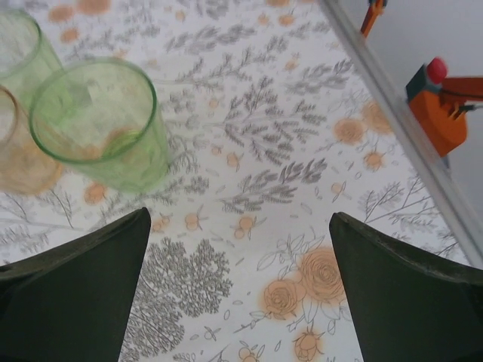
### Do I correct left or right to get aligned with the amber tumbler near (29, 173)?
Going by the photo, left.

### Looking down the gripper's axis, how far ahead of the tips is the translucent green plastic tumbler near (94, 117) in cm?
12.4 centimetres forward.

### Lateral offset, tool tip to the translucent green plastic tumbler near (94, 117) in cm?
12.7 centimetres to the left to line up with the translucent green plastic tumbler near (94, 117).

